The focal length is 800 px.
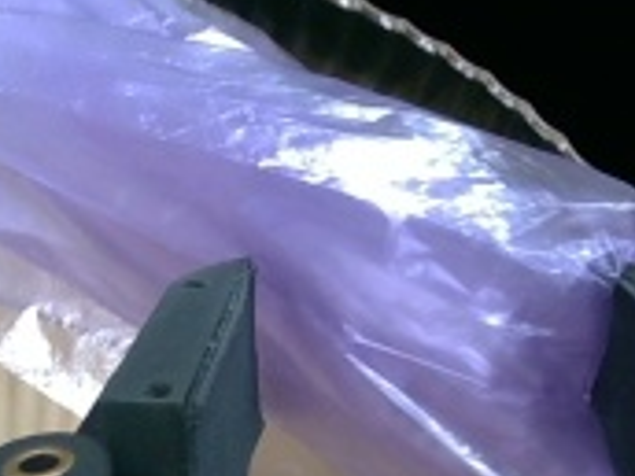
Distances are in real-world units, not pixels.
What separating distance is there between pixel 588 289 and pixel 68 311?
8.8 centimetres

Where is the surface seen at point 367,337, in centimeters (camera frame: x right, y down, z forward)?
(0.7, 1.3, 10.4)

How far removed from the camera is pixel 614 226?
10.5 centimetres

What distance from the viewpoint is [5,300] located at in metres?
0.142

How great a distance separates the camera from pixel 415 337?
10.2 cm

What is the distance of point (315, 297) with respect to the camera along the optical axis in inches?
4.34

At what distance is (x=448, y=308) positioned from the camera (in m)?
0.102

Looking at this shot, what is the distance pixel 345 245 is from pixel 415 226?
0.40 inches

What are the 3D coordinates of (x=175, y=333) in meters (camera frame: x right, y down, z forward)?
(-0.014, 0.010, 0.081)

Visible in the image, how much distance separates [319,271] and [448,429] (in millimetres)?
28

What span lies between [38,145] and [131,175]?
18 mm

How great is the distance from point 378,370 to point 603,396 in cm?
2.8

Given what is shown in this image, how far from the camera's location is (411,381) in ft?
0.333

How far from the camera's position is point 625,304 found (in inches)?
3.56

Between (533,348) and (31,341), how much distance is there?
0.287ft

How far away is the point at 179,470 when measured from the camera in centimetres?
6.9

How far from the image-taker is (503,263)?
3.95 inches

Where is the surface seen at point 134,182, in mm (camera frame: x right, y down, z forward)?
(-28, -8, 126)
